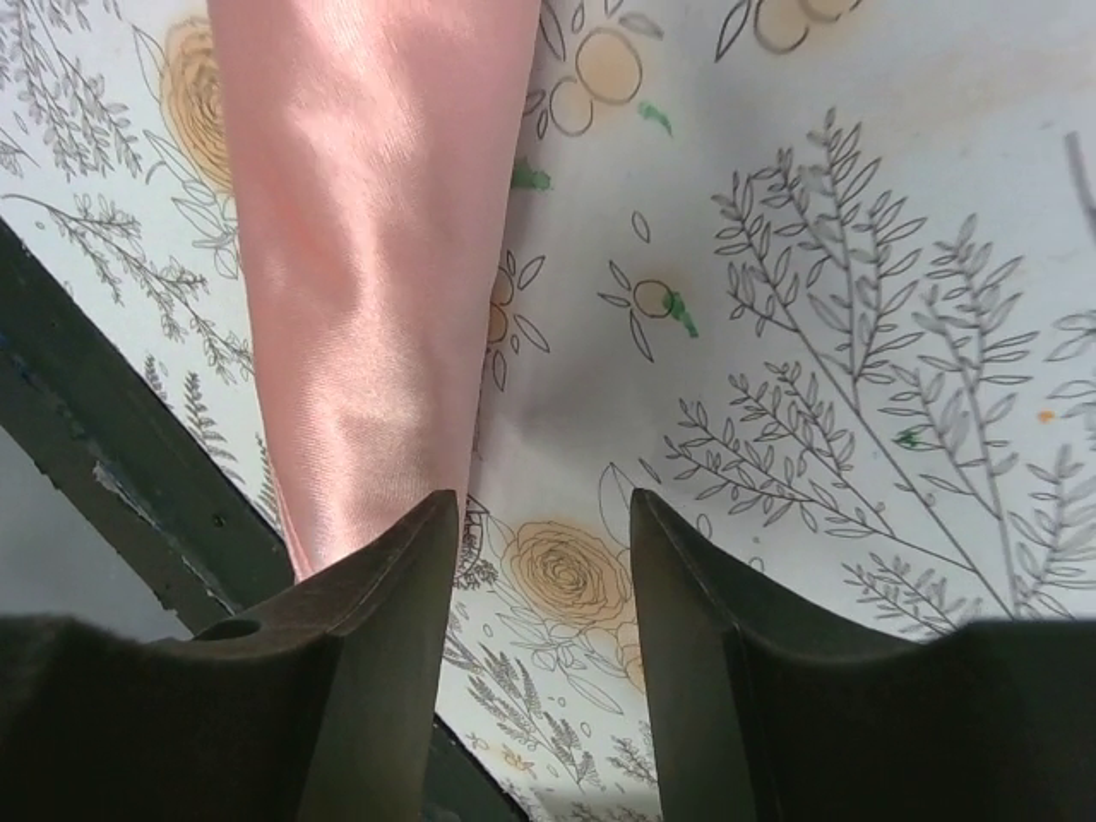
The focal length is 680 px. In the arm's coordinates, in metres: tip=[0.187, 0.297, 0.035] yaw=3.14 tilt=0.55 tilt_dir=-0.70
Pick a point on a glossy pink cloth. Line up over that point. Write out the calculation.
Glossy pink cloth: pixel (374, 110)
Where the gripper would land: (579, 458)
Error right in the picture ≈ -0.023 m
Error up in the picture ≈ 0.081 m
Picture right, in the arm's axes = (cos(yaw), sin(yaw)) = (cos(3.14), sin(3.14)) = (-1.000, 0.002)
Picture up, in the arm's axes = (-sin(yaw), cos(yaw)) = (-0.002, -1.000)
Move = error right × picture right + error up × picture up = -0.023 × (-1.000, 0.002) + 0.081 × (-0.002, -1.000) = (0.023, -0.081) m
Goal = tip + move = (0.187, 0.297) + (0.023, -0.081) = (0.210, 0.216) m
Distance to move = √(0.023² + (-0.081)²) = 0.084 m
Lined up before moving (within 0.02 m)? 0.084 ≥ 0.02, so no
